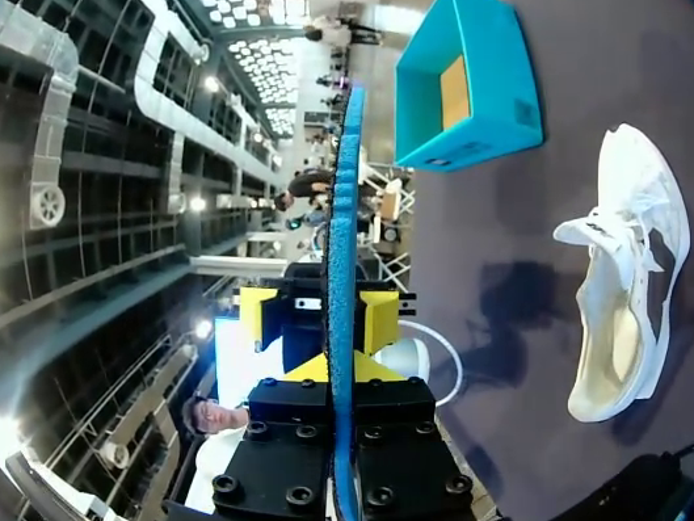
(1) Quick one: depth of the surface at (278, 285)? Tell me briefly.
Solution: Somewhere near 210 millimeters.
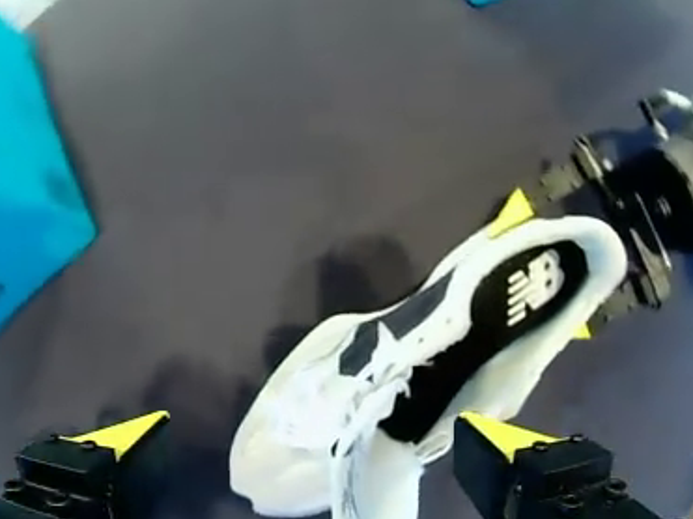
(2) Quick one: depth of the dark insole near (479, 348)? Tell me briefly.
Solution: Somewhere near 251 millimeters.
